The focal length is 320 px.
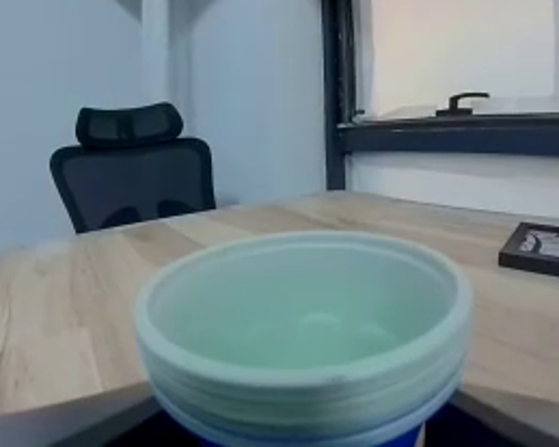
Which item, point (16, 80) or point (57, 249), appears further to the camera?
point (16, 80)

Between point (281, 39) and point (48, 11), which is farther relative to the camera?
point (48, 11)

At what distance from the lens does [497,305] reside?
0.217 metres

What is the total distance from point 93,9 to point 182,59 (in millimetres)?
665

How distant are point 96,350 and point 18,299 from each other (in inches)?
6.37

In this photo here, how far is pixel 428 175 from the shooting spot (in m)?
0.961

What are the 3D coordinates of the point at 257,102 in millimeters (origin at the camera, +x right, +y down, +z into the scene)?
(-82, -440, 1138)

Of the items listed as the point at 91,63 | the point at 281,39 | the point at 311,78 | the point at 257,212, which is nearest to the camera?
the point at 257,212

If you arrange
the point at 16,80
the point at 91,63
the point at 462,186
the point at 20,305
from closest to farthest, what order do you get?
the point at 20,305
the point at 462,186
the point at 16,80
the point at 91,63

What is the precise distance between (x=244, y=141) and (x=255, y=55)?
1.091ft

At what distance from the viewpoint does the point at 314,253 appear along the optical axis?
9.6cm

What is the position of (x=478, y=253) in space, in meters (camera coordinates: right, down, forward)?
(0.223, 0.035, 0.325)

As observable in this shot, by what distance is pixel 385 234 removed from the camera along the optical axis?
1.399 ft

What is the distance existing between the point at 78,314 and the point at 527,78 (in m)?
1.035

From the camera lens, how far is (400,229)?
0.442 metres

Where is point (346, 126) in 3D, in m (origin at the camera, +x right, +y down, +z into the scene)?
(0.246, -0.362, 1.155)

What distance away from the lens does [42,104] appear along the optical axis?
4.901 ft

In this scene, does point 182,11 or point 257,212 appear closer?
point 257,212

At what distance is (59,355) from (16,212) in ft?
6.021

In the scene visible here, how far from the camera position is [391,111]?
1.062 m

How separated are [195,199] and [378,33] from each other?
87.5 centimetres

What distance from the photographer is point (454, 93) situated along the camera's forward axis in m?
0.860

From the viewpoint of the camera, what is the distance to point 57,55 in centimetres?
148.4
